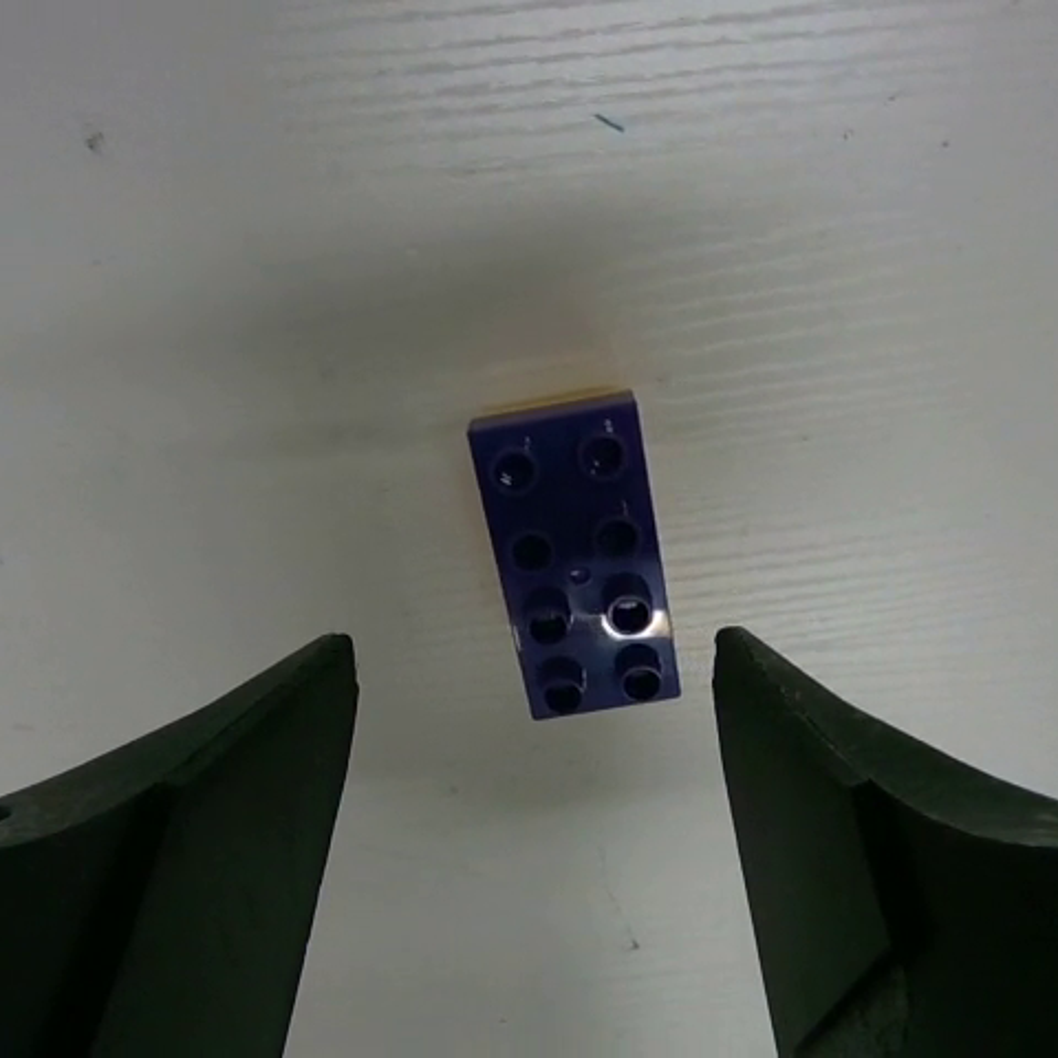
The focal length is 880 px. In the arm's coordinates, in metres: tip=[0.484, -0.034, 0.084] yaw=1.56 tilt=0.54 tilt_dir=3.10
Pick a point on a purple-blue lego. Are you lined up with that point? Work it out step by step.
Purple-blue lego: at (563, 472)
Going straight down, the gripper lands at: (535, 600)
Offset right in the picture ≈ 0.006 m
Offset up in the picture ≈ 0.025 m
Picture right, in the arm's axes = (cos(yaw), sin(yaw)) = (cos(1.56), sin(1.56)) = (0.011, 1.000)
Picture up, in the arm's axes = (-sin(yaw), cos(yaw)) = (-1.000, 0.011)
Move = offset right × picture right + offset up × picture up = 0.006 × (0.011, 1.000) + 0.025 × (-1.000, 0.011) = (-0.025, 0.006) m
New position = tip + move = (0.484, -0.034) + (-0.025, 0.006) = (0.459, -0.028) m
Distance to move = √((-0.025)² + 0.006²) = 0.026 m
Lined up (within 0.02 m)? 0.026 ≥ 0.02, so no
